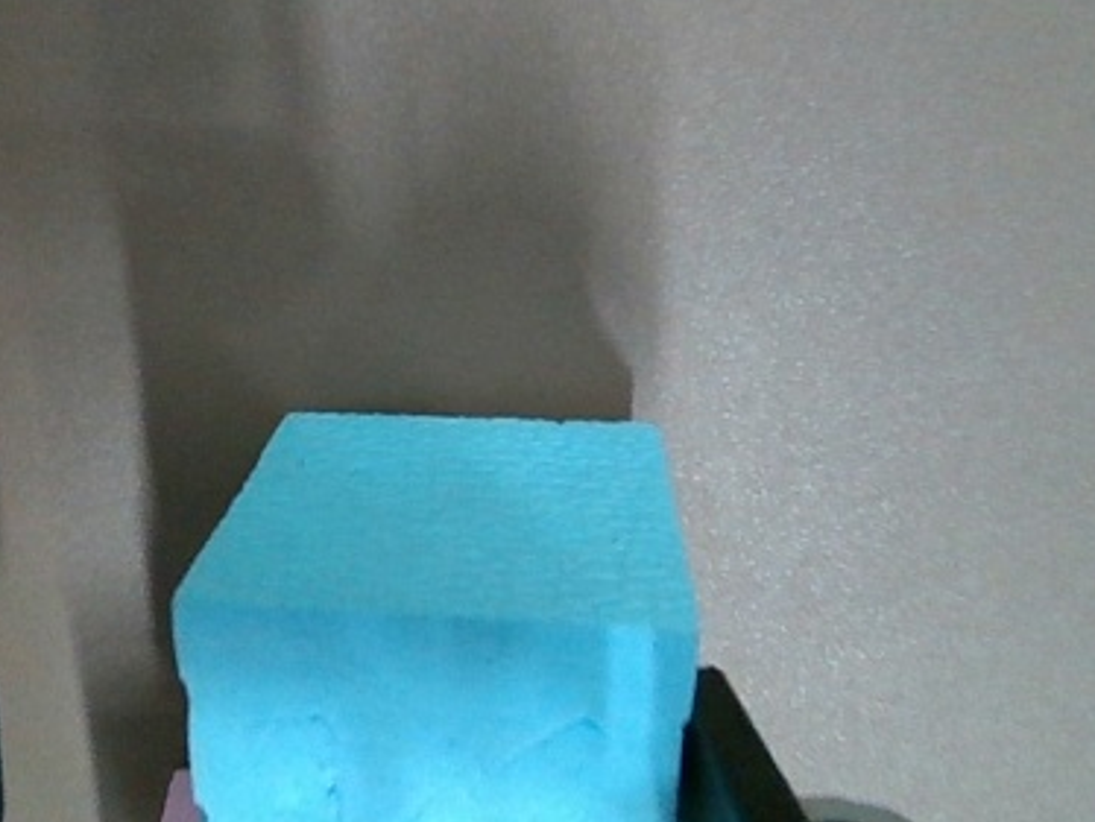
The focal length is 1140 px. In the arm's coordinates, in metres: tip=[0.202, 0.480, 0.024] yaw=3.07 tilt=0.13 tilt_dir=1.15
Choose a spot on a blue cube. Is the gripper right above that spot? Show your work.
Blue cube: at (431, 744)
Where the gripper would land: (332, 688)
Error right in the image ~ 0.014 m
Error up in the image ~ 0.013 m, ignoring height (the point only appears below the landing spot because of the viewpoint)
Image right, in the arm's axes = (cos(yaw), sin(yaw)) = (cos(3.07), sin(3.07)) = (-0.997, 0.072)
Image up, in the arm's axes = (-sin(yaw), cos(yaw)) = (-0.072, -0.997)
Move = error right * image right + error up * image up = 0.014 * (-0.997, 0.072) + 0.013 * (-0.072, -0.997) = (-0.015, -0.012) m
Target = tip + move = (0.202, 0.480) + (-0.015, -0.012) = (0.187, 0.468) m
Distance to move = sqrt((-0.015)**2 + (-0.012)**2) = 0.019 m
Lined up (within 0.02 m)? 0.019 < 0.02, so yes
